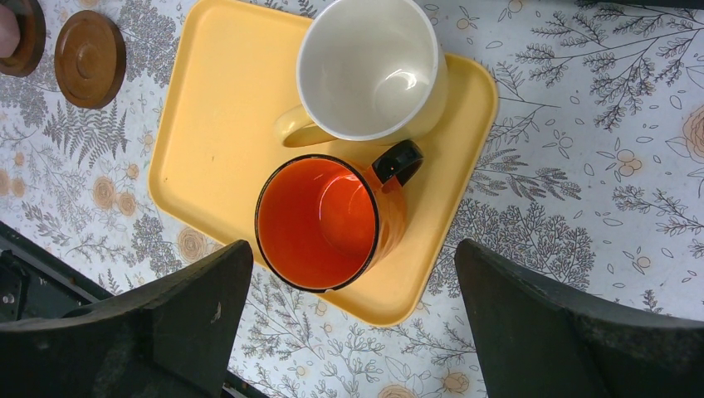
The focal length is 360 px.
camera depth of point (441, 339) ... 28.9 cm
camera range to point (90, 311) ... 7.8 cm
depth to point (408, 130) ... 20.6 cm
